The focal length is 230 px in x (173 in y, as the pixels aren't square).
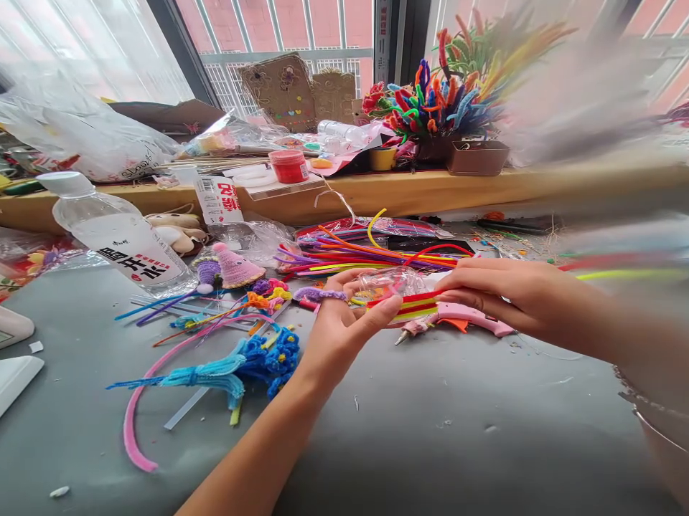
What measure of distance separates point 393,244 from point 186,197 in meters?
0.441

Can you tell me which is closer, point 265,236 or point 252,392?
point 252,392

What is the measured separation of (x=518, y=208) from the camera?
1.773 ft

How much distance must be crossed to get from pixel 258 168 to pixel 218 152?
7.88 inches

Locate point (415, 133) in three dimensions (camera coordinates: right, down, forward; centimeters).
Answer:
(14.8, -34.5, 45.4)

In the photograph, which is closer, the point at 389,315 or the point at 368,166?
the point at 389,315

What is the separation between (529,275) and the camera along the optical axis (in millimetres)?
123

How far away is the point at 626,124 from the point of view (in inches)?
17.73

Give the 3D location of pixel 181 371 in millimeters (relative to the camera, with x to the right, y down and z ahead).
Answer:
(-150, 139, 226)

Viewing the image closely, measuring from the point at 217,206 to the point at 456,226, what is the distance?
1.670 feet

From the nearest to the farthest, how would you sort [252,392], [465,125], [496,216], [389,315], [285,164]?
[389,315]
[252,392]
[285,164]
[465,125]
[496,216]

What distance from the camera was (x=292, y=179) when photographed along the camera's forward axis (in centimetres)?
39.9

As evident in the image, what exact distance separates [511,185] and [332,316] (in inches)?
20.59

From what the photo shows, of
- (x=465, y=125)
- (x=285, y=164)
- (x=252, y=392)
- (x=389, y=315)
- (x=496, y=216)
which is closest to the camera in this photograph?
(x=389, y=315)

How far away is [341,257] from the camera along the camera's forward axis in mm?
377

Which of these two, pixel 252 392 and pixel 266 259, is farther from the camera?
pixel 266 259

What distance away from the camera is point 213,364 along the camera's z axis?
228mm

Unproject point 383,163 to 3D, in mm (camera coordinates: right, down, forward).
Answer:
(87, -275, 483)

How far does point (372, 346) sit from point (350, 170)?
472 mm

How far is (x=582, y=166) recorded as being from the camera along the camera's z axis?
437mm

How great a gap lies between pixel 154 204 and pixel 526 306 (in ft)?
2.078

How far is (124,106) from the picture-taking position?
63.2cm

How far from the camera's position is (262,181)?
0.416m
